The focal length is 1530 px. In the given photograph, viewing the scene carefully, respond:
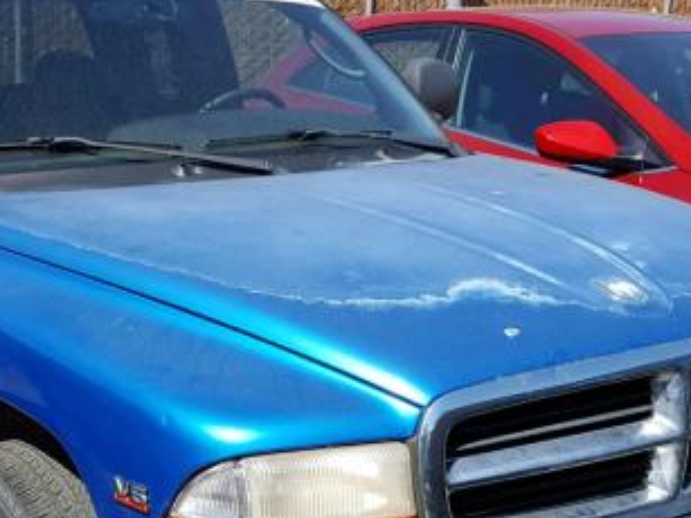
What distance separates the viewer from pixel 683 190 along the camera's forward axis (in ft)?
18.5

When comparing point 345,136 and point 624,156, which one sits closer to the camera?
point 345,136

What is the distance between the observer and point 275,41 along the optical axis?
14.9 ft

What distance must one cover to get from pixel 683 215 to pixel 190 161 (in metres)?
1.22

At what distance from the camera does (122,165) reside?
3.83 m

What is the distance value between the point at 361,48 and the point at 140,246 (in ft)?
5.82

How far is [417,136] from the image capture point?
4.45m

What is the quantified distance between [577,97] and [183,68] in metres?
2.34

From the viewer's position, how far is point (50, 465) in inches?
121

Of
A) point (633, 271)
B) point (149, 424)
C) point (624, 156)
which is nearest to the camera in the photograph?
point (149, 424)

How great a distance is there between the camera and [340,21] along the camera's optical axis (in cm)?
488

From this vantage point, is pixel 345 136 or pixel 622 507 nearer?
pixel 622 507

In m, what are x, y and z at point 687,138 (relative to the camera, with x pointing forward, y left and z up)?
(5.77, -1.26, 0.44)

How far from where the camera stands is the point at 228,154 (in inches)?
156

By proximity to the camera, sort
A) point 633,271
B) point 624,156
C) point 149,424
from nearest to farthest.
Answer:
point 149,424 → point 633,271 → point 624,156

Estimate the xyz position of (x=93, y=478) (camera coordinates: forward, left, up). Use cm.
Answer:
(285, 48, -41)

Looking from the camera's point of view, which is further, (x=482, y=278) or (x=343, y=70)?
(x=343, y=70)

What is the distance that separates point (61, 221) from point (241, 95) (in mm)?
1007

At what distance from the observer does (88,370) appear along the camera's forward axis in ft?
9.36

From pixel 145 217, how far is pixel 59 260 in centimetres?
29

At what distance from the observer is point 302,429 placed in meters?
2.65

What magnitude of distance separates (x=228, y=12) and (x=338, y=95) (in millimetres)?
409

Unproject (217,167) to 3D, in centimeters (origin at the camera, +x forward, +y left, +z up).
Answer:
(387, 32, 23)
